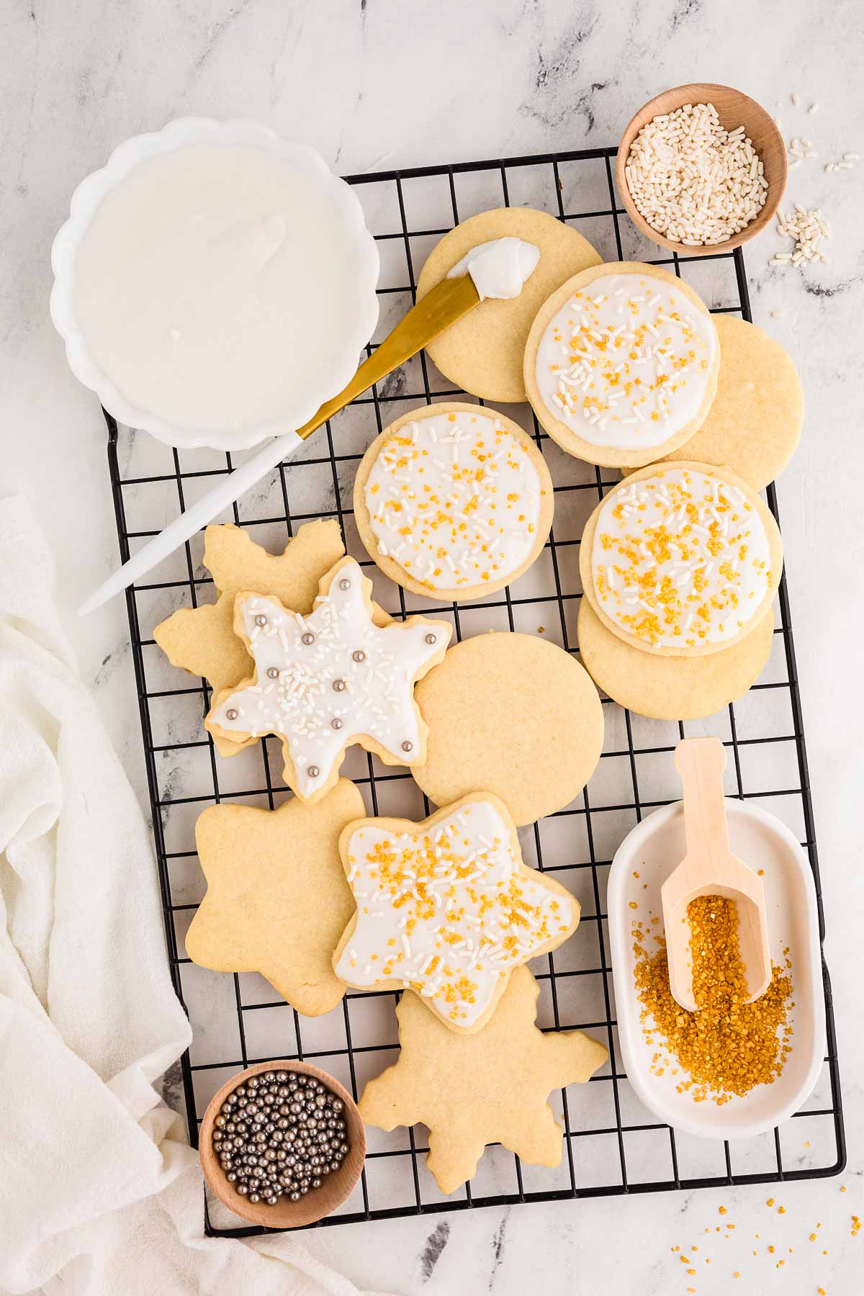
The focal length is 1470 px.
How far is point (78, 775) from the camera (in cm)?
58.7
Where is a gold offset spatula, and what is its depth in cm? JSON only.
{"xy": [284, 446], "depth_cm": 56.3}
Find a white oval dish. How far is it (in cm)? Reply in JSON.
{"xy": [784, 933], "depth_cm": 58.3}
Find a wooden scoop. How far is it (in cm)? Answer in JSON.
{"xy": [710, 875], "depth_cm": 56.1}
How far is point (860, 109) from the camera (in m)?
0.60
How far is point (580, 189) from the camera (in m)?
0.60
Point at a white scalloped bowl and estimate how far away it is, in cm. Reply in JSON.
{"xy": [343, 322], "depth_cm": 55.0}
